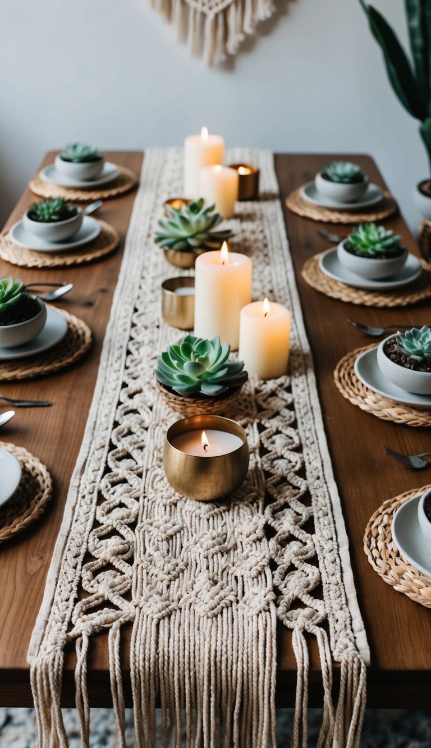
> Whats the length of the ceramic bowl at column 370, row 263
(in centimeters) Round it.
Around 12 cm, longest side.
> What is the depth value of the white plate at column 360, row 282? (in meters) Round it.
2.10 m.
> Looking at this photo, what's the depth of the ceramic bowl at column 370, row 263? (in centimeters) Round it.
Roughly 208 cm from the viewpoint.
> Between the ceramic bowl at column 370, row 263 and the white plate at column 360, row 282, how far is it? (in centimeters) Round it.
It comes to 4 cm.
